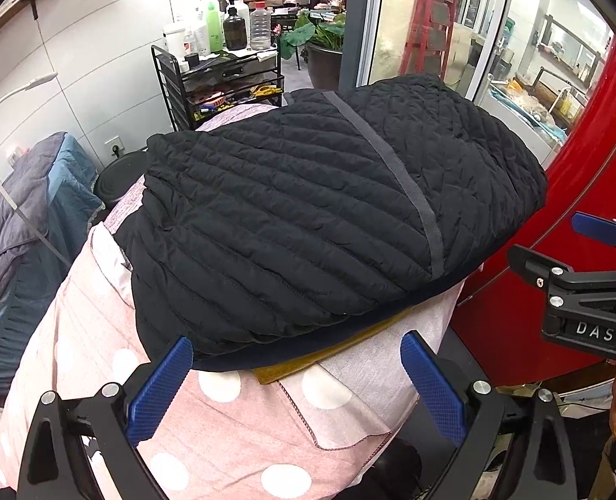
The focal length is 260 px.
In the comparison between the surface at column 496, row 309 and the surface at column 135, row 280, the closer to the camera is the surface at column 135, row 280.
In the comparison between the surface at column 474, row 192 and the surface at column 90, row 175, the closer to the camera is the surface at column 474, row 192.
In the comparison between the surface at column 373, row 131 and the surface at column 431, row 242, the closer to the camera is the surface at column 431, row 242.
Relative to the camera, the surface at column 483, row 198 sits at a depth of 20.3 cm.
